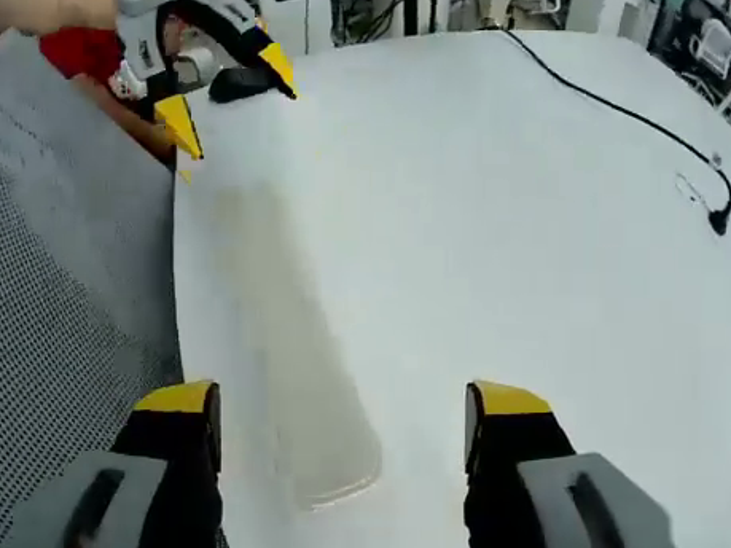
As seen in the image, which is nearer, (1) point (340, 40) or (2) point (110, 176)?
(2) point (110, 176)

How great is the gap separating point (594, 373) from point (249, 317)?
0.265 metres

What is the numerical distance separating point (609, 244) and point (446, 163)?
181 millimetres

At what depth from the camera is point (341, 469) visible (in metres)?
0.186

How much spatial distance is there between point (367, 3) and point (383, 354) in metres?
2.850

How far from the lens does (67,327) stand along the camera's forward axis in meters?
0.151

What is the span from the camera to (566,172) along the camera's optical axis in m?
0.302

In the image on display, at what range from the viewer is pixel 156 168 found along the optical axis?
12.05 inches

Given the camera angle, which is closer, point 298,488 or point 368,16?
point 298,488

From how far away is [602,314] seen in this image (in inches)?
8.86

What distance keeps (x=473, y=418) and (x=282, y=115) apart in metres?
0.386

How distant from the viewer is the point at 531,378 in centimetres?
20.8

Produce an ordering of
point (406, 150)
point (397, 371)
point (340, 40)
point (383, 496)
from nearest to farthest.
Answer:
1. point (383, 496)
2. point (397, 371)
3. point (406, 150)
4. point (340, 40)

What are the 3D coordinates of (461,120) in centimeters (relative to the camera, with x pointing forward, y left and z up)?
(34.8, -11.3, 17.3)

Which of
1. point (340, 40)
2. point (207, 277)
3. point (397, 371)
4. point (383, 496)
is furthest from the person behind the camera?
point (340, 40)

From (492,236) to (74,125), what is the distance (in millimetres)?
380

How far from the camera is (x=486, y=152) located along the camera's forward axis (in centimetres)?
31.8

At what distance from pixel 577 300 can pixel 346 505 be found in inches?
8.80

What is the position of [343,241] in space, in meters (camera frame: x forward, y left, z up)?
(0.271, 0.018, 0.026)

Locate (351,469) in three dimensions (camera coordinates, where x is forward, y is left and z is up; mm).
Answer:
(186, 6, -123)

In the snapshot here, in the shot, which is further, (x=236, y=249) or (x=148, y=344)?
(x=236, y=249)

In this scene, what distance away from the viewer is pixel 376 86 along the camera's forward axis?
1.277 ft

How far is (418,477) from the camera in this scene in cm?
18.1
